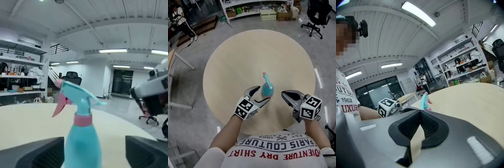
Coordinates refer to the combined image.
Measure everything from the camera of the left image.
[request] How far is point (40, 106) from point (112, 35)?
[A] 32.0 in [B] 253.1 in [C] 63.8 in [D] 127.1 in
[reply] D
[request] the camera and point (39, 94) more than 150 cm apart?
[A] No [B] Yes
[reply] B
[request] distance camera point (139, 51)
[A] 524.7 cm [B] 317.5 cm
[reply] B
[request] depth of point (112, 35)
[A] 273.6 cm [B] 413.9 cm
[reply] A
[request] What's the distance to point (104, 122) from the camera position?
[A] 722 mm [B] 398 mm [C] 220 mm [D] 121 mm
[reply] B
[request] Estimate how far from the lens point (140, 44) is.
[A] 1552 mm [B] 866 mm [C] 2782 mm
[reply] C
